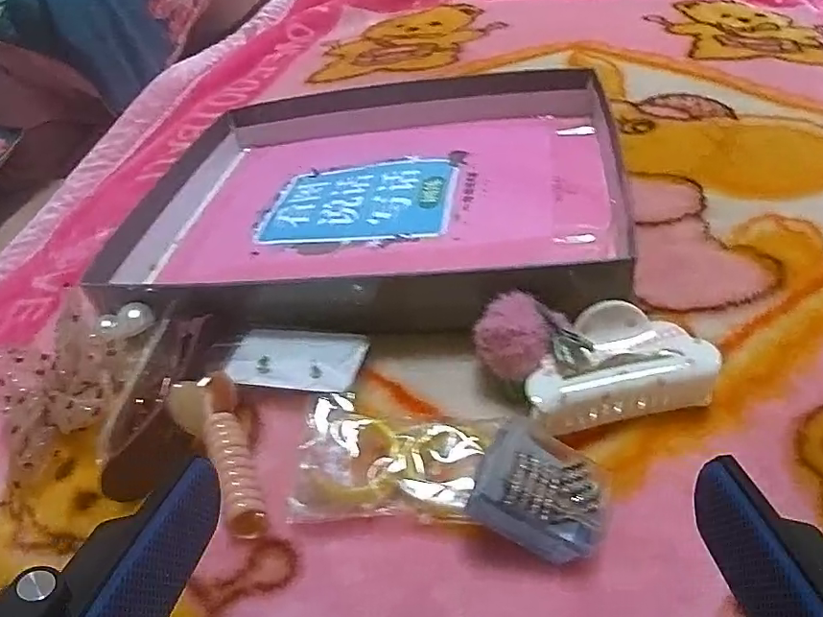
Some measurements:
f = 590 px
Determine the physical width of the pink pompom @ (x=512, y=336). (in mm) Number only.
32
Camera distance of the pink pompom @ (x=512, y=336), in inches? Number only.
9.0
